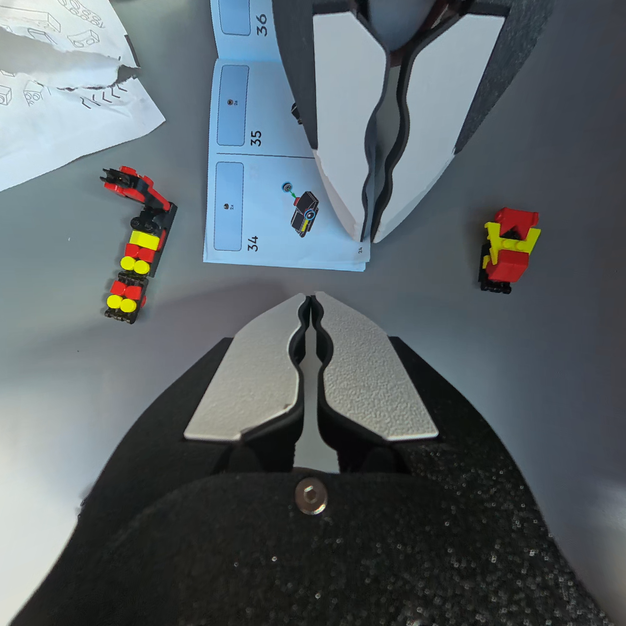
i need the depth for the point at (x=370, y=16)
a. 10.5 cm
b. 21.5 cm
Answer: a
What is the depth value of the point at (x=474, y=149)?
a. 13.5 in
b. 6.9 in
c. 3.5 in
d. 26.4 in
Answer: b
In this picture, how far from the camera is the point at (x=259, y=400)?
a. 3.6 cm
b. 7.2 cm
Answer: b
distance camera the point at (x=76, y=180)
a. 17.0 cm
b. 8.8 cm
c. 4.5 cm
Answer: a
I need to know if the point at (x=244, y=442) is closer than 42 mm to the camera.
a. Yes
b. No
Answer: b
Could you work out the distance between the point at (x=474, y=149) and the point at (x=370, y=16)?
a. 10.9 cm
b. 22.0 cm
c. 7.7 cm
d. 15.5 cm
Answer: a
